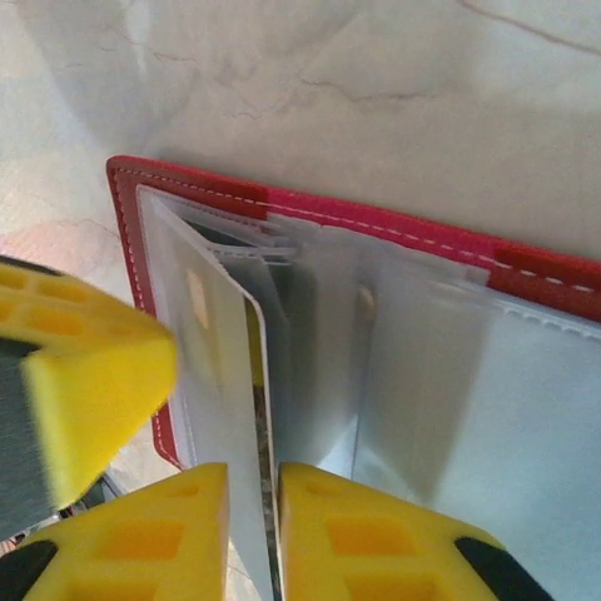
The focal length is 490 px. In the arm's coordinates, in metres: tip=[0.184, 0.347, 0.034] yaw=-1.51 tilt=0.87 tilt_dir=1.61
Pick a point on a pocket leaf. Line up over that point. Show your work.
Pocket leaf: at (213, 363)
Going straight down, the gripper lands at: (261, 481)
Offset right in the picture: about -0.020 m
Offset up in the picture: about 0.015 m
Picture right, in the arm's axes = (cos(yaw), sin(yaw)) = (cos(-1.51), sin(-1.51)) = (0.061, -0.998)
Picture up, in the arm's axes = (-sin(yaw), cos(yaw)) = (0.998, 0.061)
Move = offset right * picture right + offset up * picture up = -0.020 * (0.061, -0.998) + 0.015 * (0.998, 0.061) = (0.014, 0.021) m
New position = tip + move = (0.184, 0.347) + (0.014, 0.021) = (0.198, 0.368) m
Length of the move = sqrt(0.014^2 + 0.021^2) = 0.025 m
Lined up already (within 0.02 m)? 0.025 >= 0.02, so no
